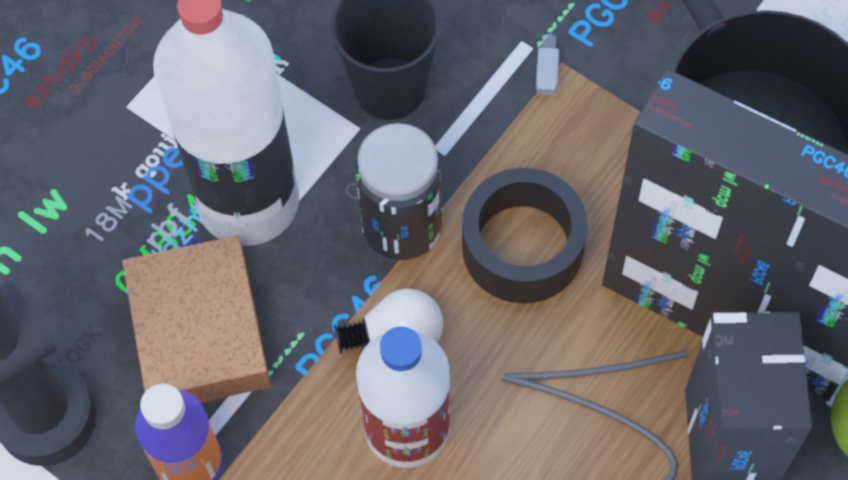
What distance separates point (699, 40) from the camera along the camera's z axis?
144.0cm

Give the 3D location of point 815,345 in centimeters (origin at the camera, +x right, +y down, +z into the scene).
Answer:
(29.9, 8.1, 132.6)

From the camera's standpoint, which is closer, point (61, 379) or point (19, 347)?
point (19, 347)

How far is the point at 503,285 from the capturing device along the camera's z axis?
141.3cm

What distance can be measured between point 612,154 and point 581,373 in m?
0.205

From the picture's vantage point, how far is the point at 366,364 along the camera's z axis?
127.0cm

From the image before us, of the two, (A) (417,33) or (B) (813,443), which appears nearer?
(B) (813,443)

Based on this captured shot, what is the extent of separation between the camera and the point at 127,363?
1.427m

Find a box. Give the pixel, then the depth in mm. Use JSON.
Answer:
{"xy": [748, 397], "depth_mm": 1227}

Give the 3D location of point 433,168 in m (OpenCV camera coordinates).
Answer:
(0.007, -0.056, 1.350)

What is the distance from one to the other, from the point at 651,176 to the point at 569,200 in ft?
0.637

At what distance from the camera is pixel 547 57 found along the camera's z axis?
1.521 metres

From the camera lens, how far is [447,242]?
57.64 inches

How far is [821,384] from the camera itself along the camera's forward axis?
4.525ft

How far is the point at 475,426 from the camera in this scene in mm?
1397

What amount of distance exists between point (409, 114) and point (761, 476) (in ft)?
1.446

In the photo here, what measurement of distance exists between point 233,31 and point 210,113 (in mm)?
64

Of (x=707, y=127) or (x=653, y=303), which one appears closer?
(x=707, y=127)
